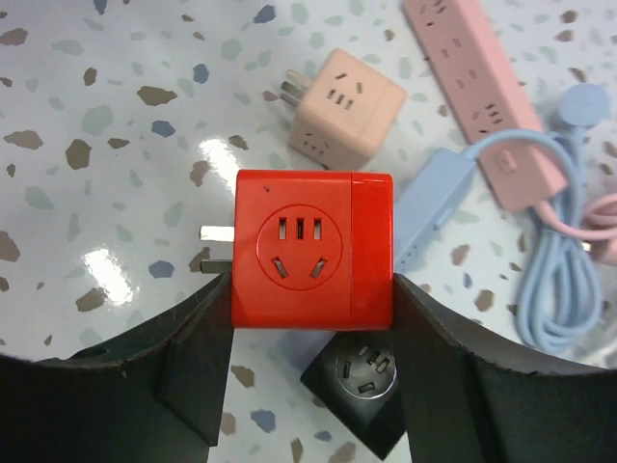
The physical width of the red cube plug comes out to six centimetres.
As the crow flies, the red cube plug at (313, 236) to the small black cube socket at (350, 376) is eleven centimetres.
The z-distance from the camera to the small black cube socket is twenty-one centimetres.
